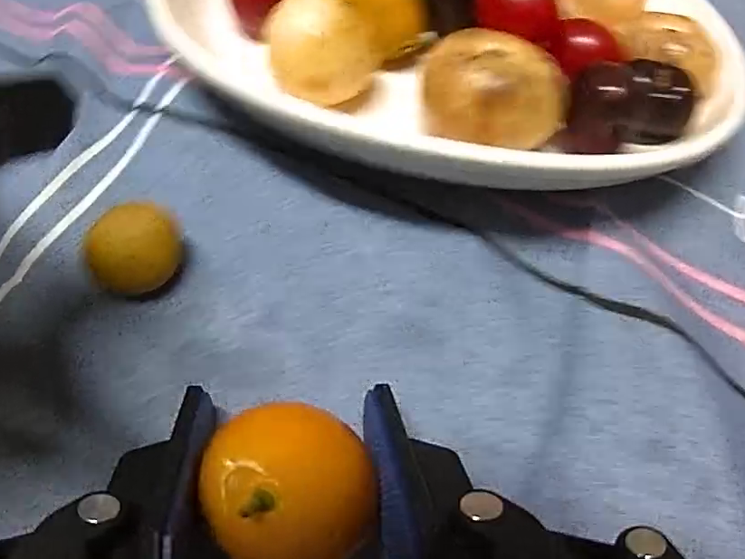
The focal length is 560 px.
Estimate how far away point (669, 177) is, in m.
0.165
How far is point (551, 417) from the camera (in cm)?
11.9
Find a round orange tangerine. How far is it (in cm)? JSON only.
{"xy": [289, 490], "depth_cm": 8.5}
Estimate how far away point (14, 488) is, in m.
0.118
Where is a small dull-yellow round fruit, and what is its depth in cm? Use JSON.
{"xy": [133, 247], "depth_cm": 14.0}
